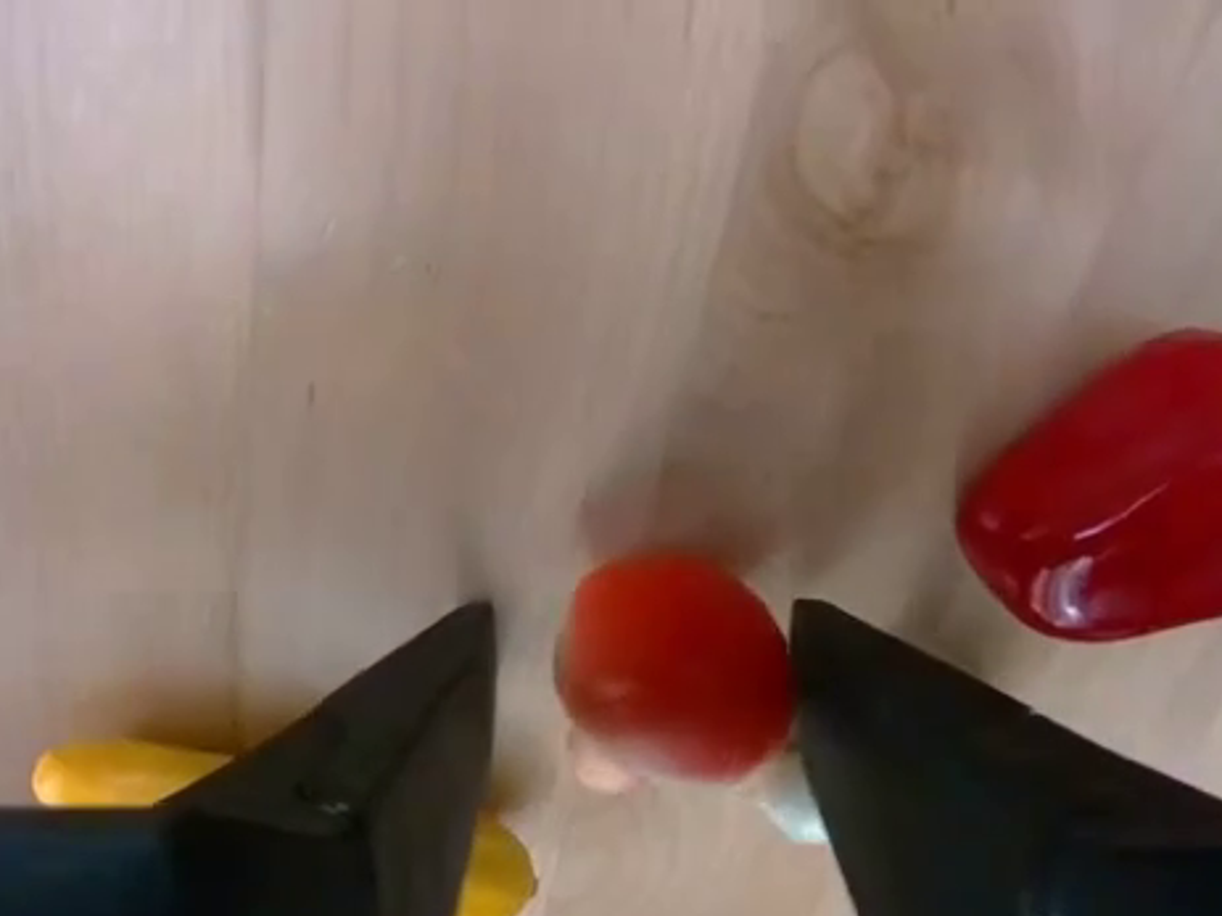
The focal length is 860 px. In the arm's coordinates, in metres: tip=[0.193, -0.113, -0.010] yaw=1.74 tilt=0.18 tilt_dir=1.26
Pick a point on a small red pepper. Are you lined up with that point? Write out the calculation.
Small red pepper: pixel (1162, 510)
Spot straight below the gripper: (620, 633)
Error right in the picture ~ 0.052 m
Error up in the picture ~ 0.024 m
Picture right, in the arm's axes = (cos(yaw), sin(yaw)) = (cos(1.74), sin(1.74)) = (-0.168, 0.986)
Picture up, in the arm's axes = (-sin(yaw), cos(yaw)) = (-0.986, -0.168)
Move = error right * picture right + error up * picture up = 0.052 * (-0.168, 0.986) + 0.024 * (-0.986, -0.168) = (-0.032, 0.047) m
New position = tip + move = (0.193, -0.113) + (-0.032, 0.047) = (0.161, -0.066) m
Length of the move = sqrt((-0.032)**2 + 0.047**2) = 0.057 m
Lined up (within 0.02 m)? 0.057 >= 0.02, so no
